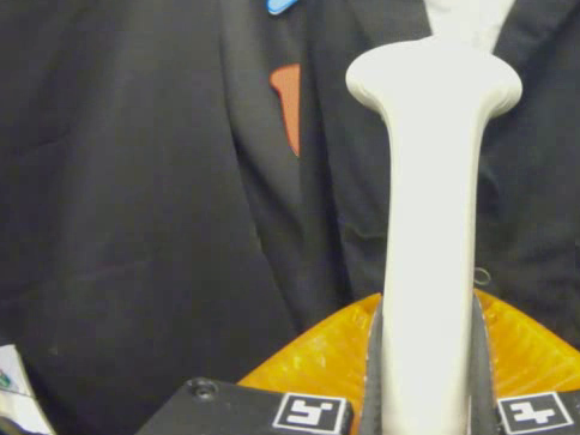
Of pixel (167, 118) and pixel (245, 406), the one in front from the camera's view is pixel (245, 406).
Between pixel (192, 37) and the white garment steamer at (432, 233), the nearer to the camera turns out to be the white garment steamer at (432, 233).
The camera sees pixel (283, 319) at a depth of 125.0 cm.
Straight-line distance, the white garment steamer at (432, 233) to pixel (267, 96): 88.2 cm.
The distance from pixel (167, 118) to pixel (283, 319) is 78.0 cm.
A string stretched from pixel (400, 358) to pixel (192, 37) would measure 97.2 cm.
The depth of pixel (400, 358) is 11.0 cm.
